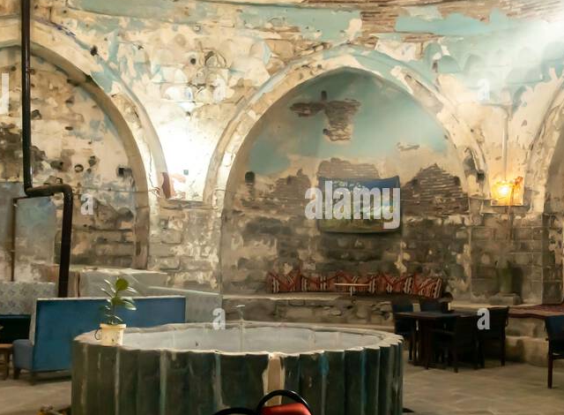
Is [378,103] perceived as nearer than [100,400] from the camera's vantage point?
No

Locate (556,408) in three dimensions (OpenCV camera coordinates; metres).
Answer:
(2.82, 2.06, 7.00)

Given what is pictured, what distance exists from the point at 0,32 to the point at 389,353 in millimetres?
9449

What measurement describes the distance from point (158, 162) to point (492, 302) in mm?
6412

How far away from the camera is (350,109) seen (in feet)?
48.2

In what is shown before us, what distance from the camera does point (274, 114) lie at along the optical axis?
14322 mm

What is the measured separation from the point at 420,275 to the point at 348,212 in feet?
6.60

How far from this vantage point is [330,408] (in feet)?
16.4

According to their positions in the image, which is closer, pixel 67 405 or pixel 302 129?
pixel 67 405

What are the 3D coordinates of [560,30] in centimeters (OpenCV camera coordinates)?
(470, -297, 1176)

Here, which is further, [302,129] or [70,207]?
[302,129]

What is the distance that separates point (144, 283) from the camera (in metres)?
11.2

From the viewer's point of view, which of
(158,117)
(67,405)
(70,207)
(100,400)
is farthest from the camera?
(158,117)

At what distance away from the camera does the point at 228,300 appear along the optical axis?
1300cm

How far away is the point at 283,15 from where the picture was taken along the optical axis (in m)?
13.5

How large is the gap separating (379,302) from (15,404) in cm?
723

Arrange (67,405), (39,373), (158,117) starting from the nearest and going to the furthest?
(67,405) → (39,373) → (158,117)

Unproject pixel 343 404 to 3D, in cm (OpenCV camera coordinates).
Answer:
(44, 142, 506)

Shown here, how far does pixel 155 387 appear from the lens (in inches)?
198

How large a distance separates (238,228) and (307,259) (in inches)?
61.8

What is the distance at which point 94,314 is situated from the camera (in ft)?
28.7

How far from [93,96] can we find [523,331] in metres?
8.42

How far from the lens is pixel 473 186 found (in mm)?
12624
